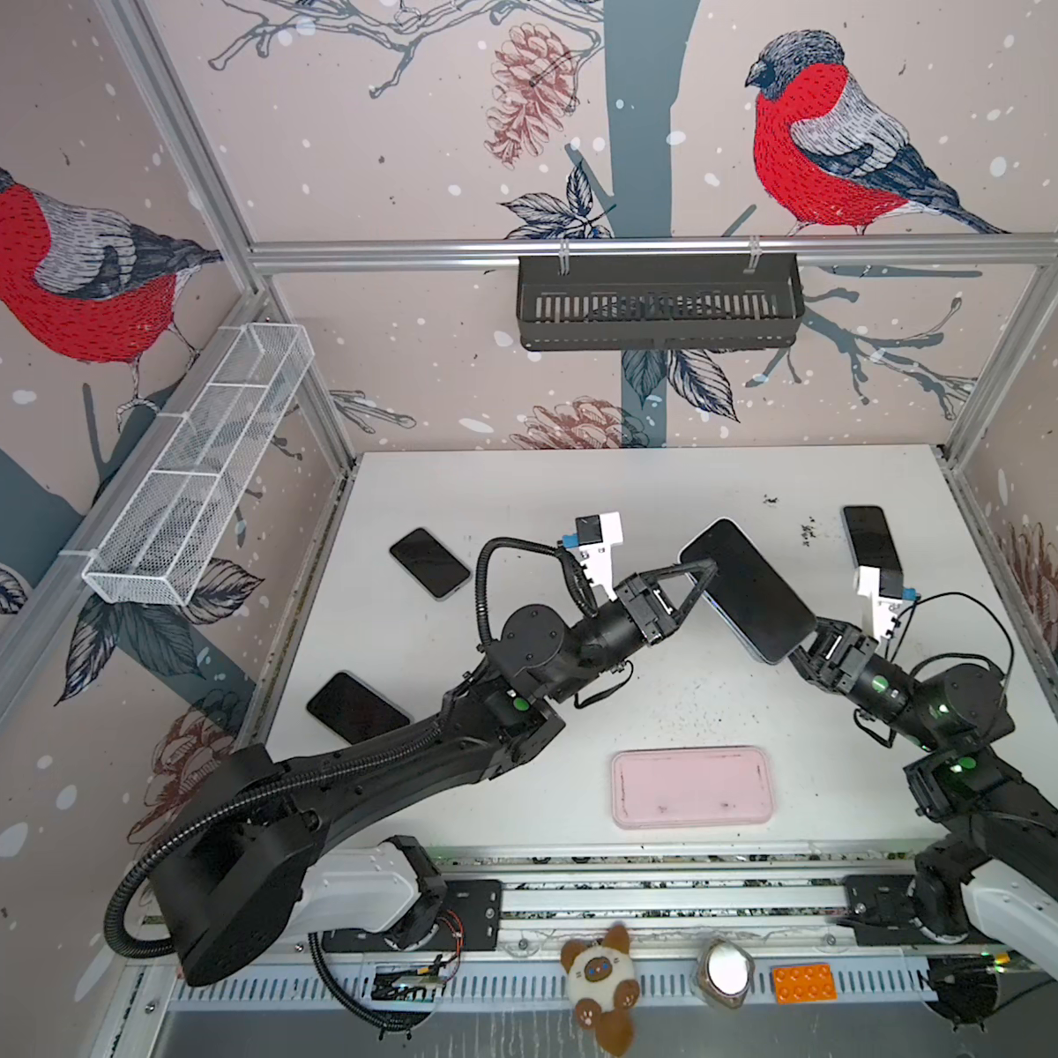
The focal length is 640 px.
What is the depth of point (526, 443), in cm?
128.1
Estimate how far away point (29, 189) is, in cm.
63.7
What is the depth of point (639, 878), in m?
0.777
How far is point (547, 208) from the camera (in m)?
0.949
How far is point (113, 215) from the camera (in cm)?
74.2
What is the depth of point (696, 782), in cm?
82.2
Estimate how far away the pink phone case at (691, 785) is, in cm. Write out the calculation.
Endpoints: (611, 788), (771, 782)
Actual size ≈ 20.5 cm
Size in the image = √((771 − 611)² + (788 − 782)²) = 160 px
Distance from the camera = focal length × actual size / size in the image = 640 × 20.5 / 160 = 82.0 cm
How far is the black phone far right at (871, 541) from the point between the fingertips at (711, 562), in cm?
57.2
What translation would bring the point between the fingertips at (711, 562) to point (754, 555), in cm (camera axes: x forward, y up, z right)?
0.3, 0.8, 4.5
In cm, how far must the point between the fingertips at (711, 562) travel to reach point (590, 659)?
15.6
